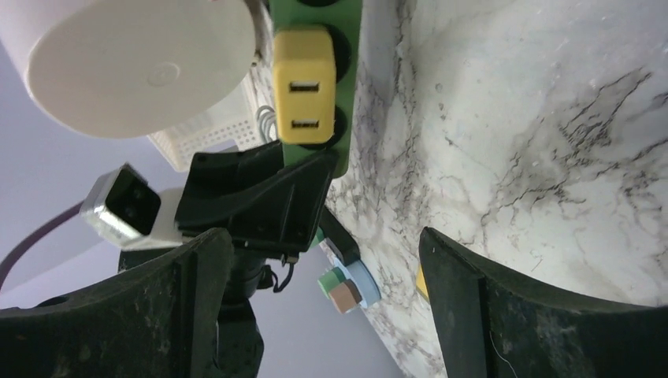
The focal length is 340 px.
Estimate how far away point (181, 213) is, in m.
0.240
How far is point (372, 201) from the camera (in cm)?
39.6
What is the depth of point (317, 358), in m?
0.829
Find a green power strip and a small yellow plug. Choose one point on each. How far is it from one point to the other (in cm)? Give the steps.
Green power strip: pixel (344, 16), depth ≈ 16.9 cm
Small yellow plug: pixel (305, 64), depth ≈ 13.6 cm
Offset across the image ≈ 4.0 cm
Depth offset = 16.9 − 13.6 = 3.3 cm
Straight-line distance = √(offset across the image² + depth offset²) = √(4.0² + 3.3²) = 5.2 cm
